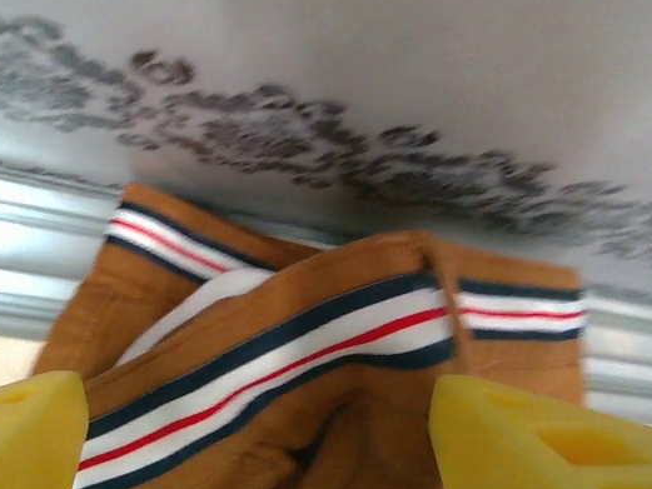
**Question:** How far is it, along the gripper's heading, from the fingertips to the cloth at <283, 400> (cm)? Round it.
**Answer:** Roughly 5 cm ahead of the tips.

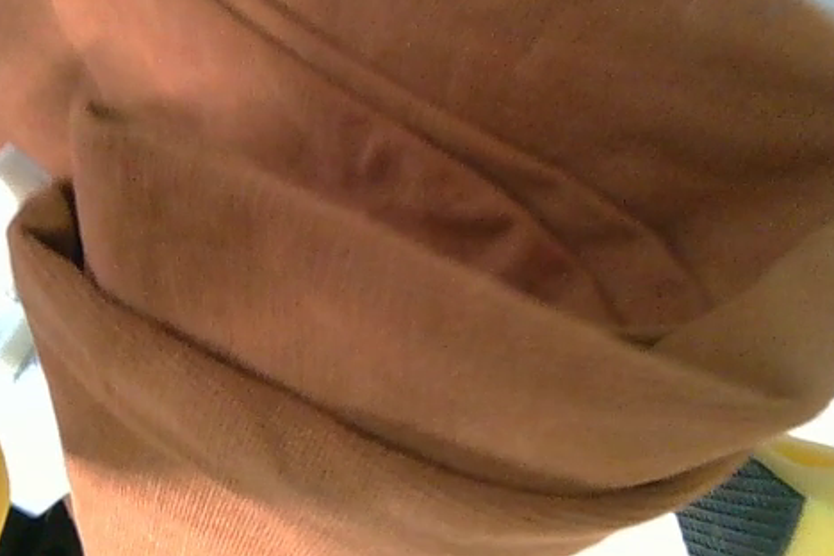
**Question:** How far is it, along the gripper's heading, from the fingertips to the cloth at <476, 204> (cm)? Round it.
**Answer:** Roughly 5 cm ahead of the tips.

